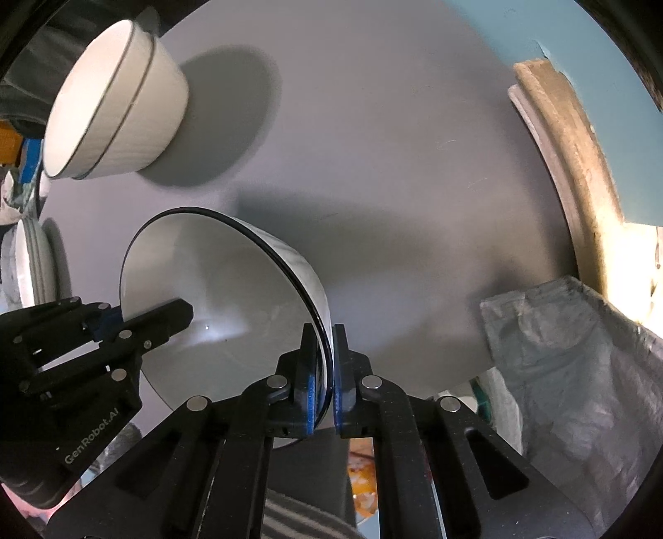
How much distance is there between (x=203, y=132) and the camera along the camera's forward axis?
14.1 centimetres

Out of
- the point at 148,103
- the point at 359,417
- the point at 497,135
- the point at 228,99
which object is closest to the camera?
the point at 359,417

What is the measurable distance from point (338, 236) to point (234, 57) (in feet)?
0.494

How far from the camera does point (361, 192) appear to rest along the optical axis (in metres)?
0.131

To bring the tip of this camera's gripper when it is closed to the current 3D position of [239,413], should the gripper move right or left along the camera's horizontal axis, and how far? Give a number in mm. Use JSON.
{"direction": "left", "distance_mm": 23}

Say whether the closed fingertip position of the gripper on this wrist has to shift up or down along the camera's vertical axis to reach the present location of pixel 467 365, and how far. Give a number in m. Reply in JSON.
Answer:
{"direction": "down", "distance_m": 0.025}

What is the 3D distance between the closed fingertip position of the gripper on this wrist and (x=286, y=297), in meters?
0.029

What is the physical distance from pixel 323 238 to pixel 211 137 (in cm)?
10.0

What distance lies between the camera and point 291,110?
12.9 centimetres

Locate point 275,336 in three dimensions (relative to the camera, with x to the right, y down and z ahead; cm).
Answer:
(-2.5, 3.7, 13.5)

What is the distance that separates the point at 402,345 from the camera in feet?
0.462

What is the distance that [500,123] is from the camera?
106 mm

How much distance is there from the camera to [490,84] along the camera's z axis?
101mm

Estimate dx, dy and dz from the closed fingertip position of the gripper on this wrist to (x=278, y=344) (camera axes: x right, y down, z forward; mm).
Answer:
(-24, 5, 7)

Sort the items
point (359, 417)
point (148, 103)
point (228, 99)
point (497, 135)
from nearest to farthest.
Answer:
point (359, 417) → point (148, 103) → point (497, 135) → point (228, 99)

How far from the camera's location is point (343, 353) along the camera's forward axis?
0.299 ft

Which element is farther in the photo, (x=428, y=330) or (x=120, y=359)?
(x=428, y=330)

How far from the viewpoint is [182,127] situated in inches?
5.61

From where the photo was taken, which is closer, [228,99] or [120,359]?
[120,359]

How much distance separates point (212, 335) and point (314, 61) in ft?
0.583

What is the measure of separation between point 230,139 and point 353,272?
111 mm

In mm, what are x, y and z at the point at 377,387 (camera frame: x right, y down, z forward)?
(18, 38, 73)

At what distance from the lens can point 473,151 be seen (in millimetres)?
114

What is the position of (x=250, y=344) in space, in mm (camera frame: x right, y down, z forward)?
(-40, 43, 138)

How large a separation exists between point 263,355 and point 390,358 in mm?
75

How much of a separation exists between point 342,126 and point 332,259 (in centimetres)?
7.5

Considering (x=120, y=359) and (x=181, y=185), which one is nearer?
(x=120, y=359)
